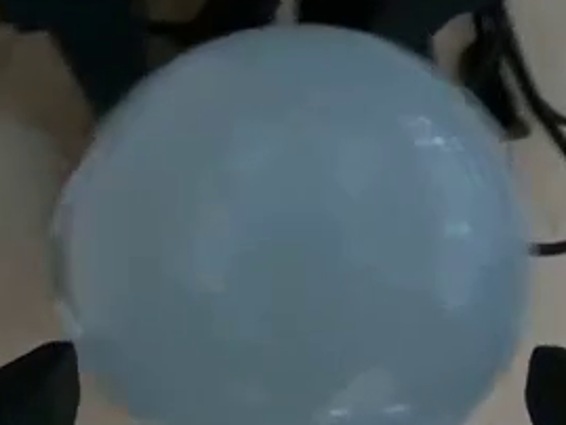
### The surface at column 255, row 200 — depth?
3.9 in

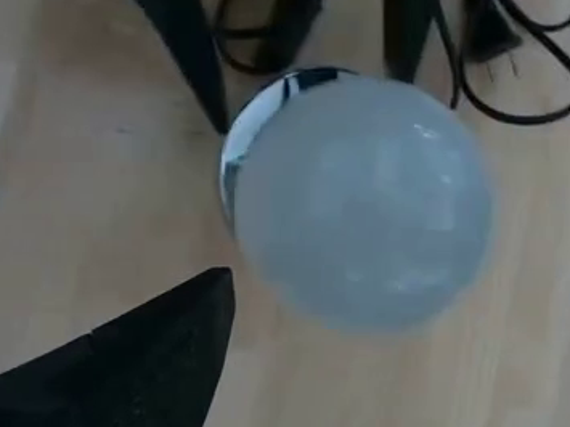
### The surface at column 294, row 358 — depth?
9.9 in

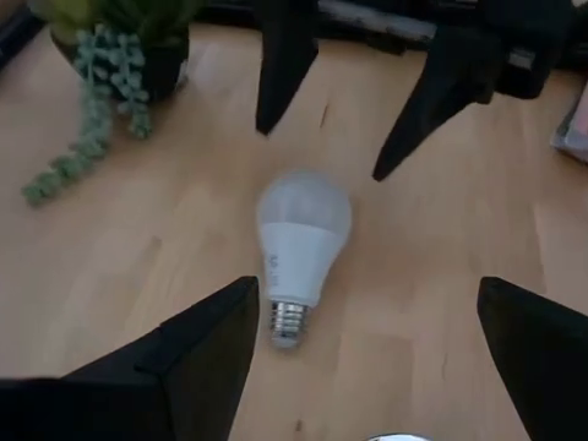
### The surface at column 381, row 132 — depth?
13.0 in

